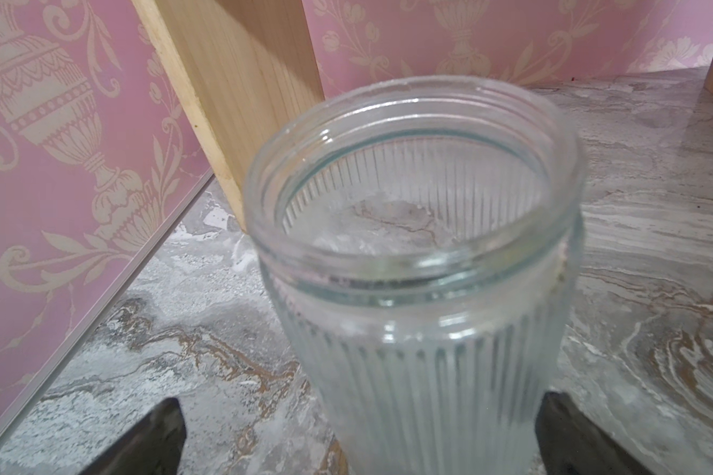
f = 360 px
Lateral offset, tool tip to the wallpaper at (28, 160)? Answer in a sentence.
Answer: Compared with the fingertips, the wallpaper at (28, 160) sits off to the side by 265 mm left.
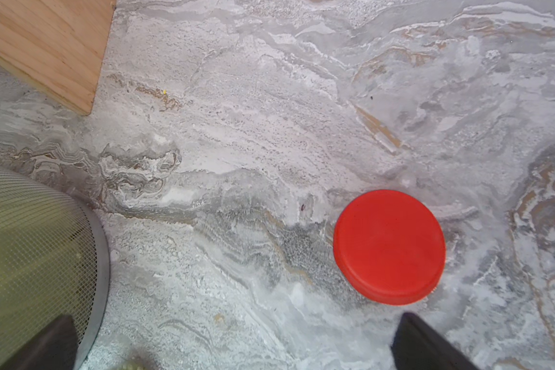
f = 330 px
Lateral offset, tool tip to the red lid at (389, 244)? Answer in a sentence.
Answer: Compared with the fingertips, the red lid at (389, 244) sits off to the side by 102 mm right.
